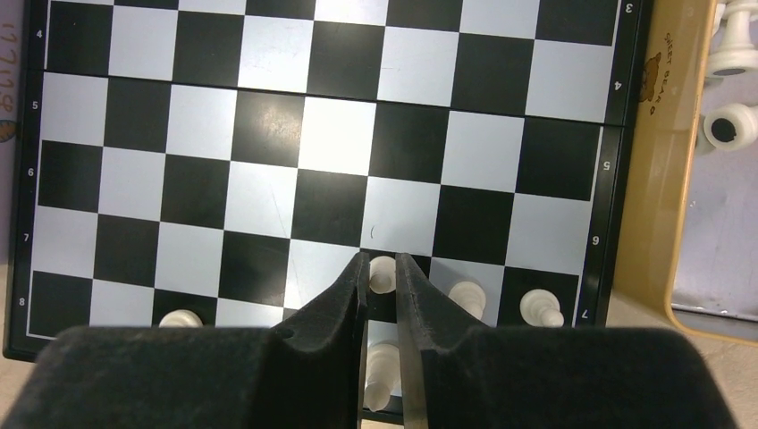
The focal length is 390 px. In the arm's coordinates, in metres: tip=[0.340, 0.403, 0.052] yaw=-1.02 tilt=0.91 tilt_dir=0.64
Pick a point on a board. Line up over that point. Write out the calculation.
Board: pixel (266, 136)
Going straight down, the gripper lands at: (387, 255)
Error right in the picture ≈ -0.054 m
Error up in the picture ≈ 0.053 m
Picture right, in the arm's axes = (cos(yaw), sin(yaw)) = (cos(-1.02), sin(-1.02)) = (0.523, -0.852)
Picture up, in the arm's axes = (-sin(yaw), cos(yaw)) = (0.852, 0.523)
Move = error right * picture right + error up * picture up = -0.054 * (0.523, -0.852) + 0.053 * (0.852, 0.523) = (0.017, 0.074) m
New position = tip + move = (0.340, 0.403) + (0.017, 0.074) = (0.357, 0.477) m
Distance to move = sqrt(0.017^2 + 0.074^2) = 0.076 m
Lined up before moving (within 0.02 m)? 0.076 >= 0.02, so no
